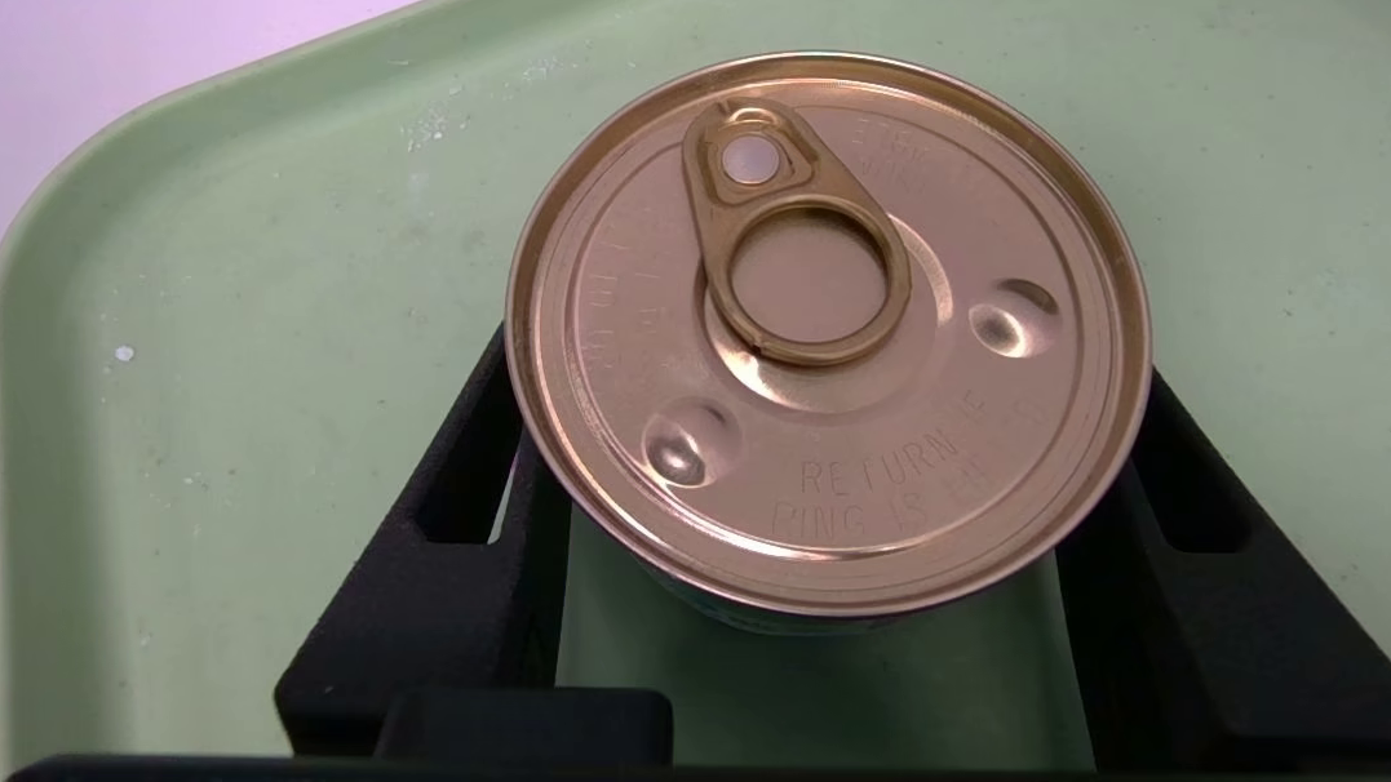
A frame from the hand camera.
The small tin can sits 3.4in from the camera.
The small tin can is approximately 2.6in in width.
